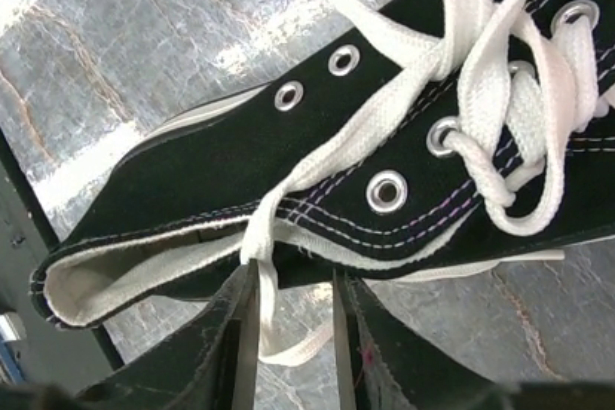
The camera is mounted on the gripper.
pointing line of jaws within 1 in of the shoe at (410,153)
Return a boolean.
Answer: False
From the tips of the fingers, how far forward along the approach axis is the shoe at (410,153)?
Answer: 0.9 cm.
